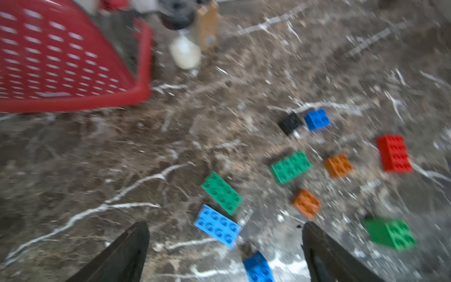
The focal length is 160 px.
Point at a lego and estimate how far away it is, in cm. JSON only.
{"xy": [216, 187], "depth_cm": 25.7}
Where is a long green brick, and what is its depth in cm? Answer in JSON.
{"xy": [295, 165], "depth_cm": 27.4}
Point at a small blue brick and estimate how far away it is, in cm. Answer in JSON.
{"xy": [215, 224], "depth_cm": 24.1}
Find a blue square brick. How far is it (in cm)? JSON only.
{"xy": [259, 272], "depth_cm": 21.1}
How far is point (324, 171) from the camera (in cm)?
29.3
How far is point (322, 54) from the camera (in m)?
0.373
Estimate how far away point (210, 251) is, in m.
0.250
